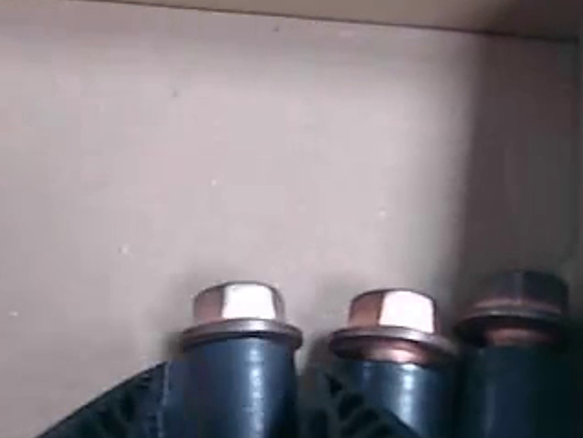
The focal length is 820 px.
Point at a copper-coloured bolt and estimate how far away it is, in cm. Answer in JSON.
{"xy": [393, 327], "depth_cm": 13.1}
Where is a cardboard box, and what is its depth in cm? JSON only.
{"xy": [503, 81], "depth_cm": 16.2}
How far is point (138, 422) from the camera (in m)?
0.117
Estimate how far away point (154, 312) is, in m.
0.150
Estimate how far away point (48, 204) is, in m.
0.160
